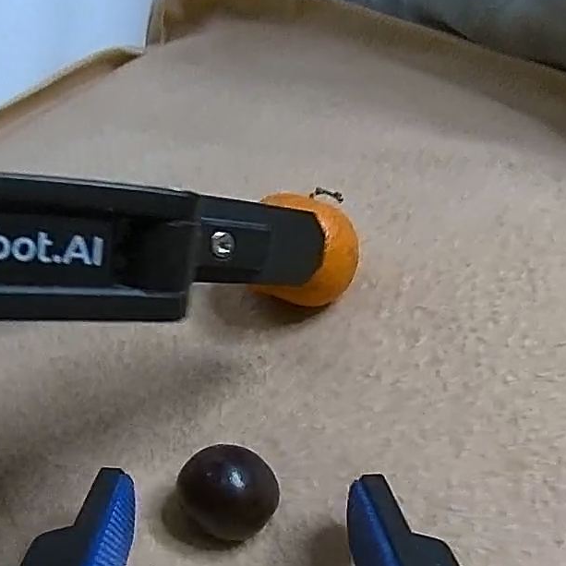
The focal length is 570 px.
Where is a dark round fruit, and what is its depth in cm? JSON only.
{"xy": [227, 494], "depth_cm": 12.6}
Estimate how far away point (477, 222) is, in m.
0.182
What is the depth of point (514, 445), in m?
0.133
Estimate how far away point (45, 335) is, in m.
0.189
